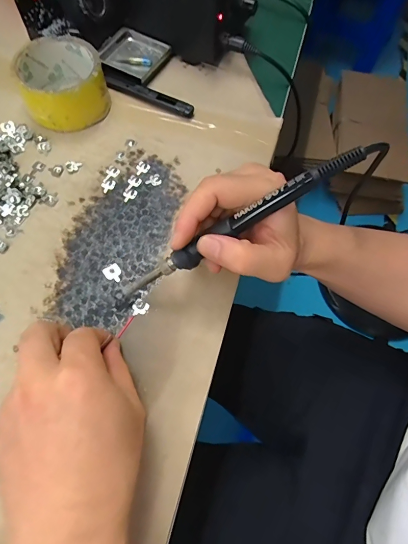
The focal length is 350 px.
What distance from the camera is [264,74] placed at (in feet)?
1.385

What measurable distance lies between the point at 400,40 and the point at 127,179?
233.7 cm

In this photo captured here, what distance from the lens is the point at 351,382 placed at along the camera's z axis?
1.373 feet

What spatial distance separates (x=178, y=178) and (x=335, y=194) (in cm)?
102.7

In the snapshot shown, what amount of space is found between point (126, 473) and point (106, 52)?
1.442 ft

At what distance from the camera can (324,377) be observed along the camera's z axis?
425mm

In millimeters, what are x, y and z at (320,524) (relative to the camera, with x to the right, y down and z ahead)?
(117, 255, 350)

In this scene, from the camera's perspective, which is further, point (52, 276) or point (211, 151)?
point (211, 151)

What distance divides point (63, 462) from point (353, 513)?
311 mm

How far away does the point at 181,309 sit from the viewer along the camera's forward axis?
0.301m

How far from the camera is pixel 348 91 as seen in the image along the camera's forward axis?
1.271 m

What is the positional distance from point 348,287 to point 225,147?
19.5 centimetres

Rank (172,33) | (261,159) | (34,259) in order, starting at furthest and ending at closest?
(172,33) > (261,159) > (34,259)

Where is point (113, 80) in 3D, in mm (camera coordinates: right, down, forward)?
(-104, -220, 398)

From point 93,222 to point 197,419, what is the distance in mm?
201

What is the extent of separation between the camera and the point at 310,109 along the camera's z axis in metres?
1.198

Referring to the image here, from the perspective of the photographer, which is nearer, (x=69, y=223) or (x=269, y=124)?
(x=69, y=223)

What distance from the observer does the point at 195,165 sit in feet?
1.197

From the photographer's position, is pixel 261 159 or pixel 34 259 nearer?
pixel 34 259

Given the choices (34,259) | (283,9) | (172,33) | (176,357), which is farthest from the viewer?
(283,9)

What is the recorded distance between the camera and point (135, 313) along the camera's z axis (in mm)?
296

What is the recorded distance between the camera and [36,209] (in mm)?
331

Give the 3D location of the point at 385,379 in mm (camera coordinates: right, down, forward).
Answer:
(220, 131, 421)
